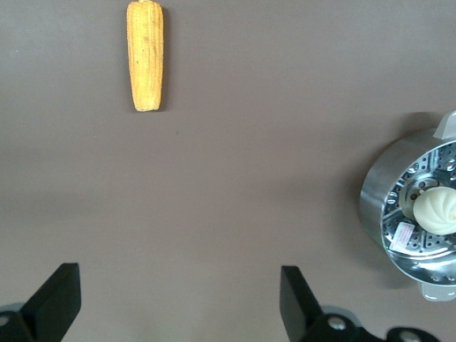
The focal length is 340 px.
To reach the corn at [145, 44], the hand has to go left.
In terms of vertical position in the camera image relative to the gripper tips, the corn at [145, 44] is further up.
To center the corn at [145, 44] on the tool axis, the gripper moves 7.0 cm to the left and 16.9 cm up.
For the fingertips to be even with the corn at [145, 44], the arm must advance 33.5 cm.
